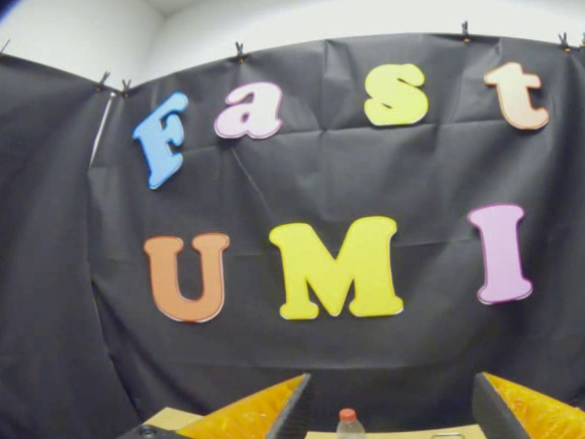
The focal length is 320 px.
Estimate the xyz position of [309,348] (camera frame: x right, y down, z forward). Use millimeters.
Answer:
(29, 413, 854)

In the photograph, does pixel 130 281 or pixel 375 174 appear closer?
pixel 375 174

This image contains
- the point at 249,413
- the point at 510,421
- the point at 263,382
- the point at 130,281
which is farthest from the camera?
the point at 130,281

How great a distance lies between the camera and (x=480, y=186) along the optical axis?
77.9 cm

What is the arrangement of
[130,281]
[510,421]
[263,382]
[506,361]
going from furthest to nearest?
1. [130,281]
2. [263,382]
3. [506,361]
4. [510,421]

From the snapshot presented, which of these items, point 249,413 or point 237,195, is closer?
point 249,413

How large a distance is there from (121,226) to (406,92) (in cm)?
108.1

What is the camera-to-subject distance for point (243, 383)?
87.8 centimetres

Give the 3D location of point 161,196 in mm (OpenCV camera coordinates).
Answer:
(-465, -94, 1051)

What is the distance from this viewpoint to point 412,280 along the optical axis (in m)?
0.806

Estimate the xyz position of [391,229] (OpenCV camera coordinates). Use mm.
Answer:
(266, 30, 842)

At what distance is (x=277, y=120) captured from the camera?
38.47 inches

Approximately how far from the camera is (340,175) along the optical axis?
0.896 m

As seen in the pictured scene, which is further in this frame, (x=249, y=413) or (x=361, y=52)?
(x=361, y=52)

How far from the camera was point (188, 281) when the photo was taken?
977mm

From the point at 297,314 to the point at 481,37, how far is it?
4.007 feet

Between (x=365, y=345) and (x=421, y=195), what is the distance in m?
0.503

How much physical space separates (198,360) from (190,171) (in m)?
0.685

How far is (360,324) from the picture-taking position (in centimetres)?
82.9

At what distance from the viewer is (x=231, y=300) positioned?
36.87 inches

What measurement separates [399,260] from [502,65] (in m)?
0.821

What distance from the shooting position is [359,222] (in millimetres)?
869

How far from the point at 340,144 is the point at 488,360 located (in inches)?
32.99
